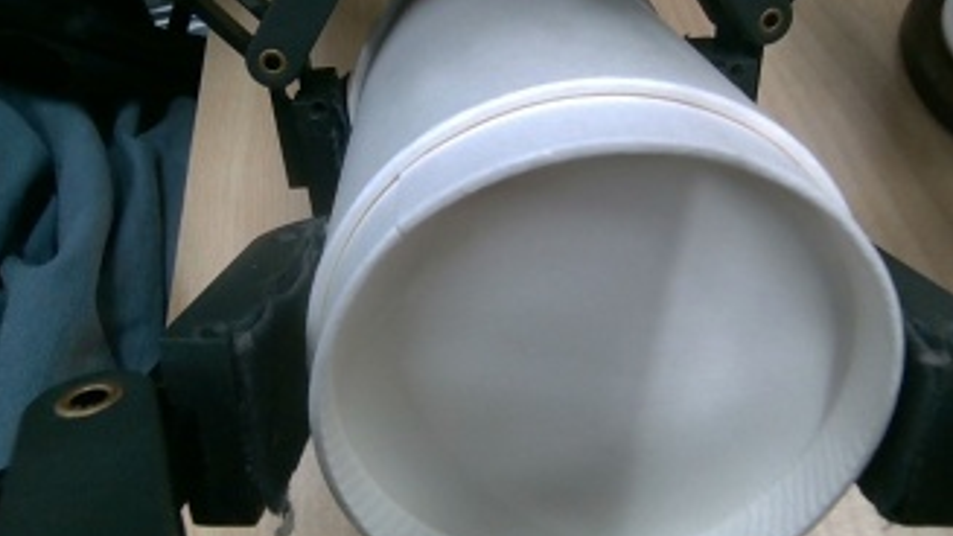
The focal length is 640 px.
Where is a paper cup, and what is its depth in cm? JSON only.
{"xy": [607, 330], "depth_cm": 6.7}
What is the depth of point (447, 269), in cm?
6.3
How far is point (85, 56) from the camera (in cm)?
26.0
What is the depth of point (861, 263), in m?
0.06
